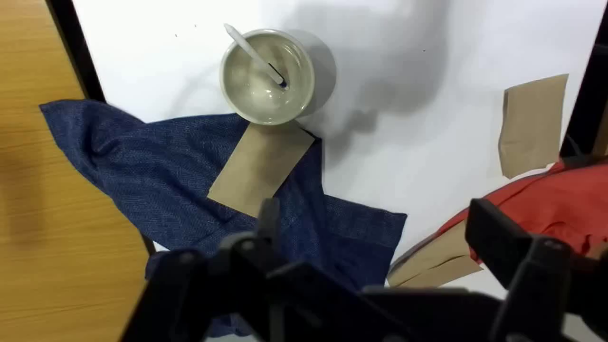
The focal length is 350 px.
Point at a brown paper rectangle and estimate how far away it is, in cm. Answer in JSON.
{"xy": [261, 164], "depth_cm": 57.8}
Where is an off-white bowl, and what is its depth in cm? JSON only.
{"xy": [259, 100], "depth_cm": 53.7}
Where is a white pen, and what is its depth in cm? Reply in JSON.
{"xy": [256, 57], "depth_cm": 46.5}
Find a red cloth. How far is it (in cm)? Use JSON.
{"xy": [551, 211], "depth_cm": 62.0}
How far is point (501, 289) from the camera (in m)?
0.779
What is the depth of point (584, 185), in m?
0.607
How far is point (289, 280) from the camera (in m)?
0.091
